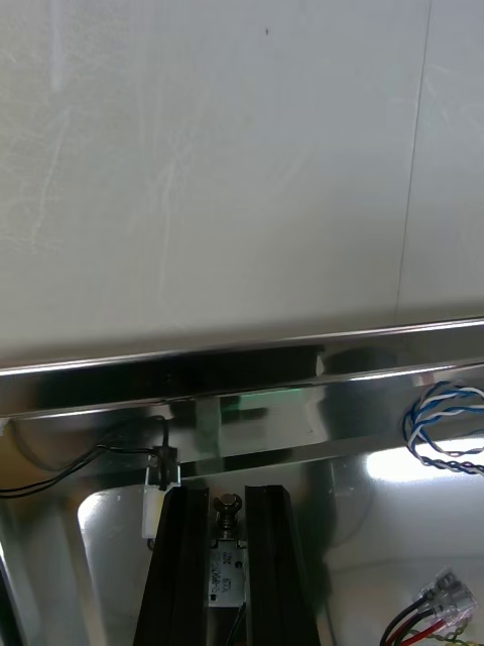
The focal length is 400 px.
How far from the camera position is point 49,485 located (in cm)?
12.9

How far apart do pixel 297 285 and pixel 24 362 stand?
0.09 m

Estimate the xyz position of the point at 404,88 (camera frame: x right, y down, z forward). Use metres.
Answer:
(0.049, -0.064, 0.111)

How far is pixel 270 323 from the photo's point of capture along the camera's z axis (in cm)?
12.5

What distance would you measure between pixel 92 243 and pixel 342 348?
0.07 metres

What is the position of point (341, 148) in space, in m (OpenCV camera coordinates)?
(0.031, -0.047, 0.113)

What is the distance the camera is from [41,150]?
0.10 metres

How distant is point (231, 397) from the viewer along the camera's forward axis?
0.424 ft

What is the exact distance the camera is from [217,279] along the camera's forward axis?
4.67 inches

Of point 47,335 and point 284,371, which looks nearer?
point 284,371

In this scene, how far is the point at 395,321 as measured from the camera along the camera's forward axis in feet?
0.43

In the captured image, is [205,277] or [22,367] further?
[205,277]

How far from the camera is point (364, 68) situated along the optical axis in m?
0.11

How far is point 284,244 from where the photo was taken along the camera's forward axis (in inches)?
4.67

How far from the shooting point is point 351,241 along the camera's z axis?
12.1cm

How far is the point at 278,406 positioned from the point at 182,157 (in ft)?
0.27

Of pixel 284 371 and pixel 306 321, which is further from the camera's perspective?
pixel 306 321

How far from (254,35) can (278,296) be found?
0.231ft

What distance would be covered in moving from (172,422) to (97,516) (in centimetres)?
4.4

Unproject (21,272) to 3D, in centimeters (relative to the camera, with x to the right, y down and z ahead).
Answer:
(-5.9, -1.2, 11.1)

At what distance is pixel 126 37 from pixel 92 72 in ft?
0.04
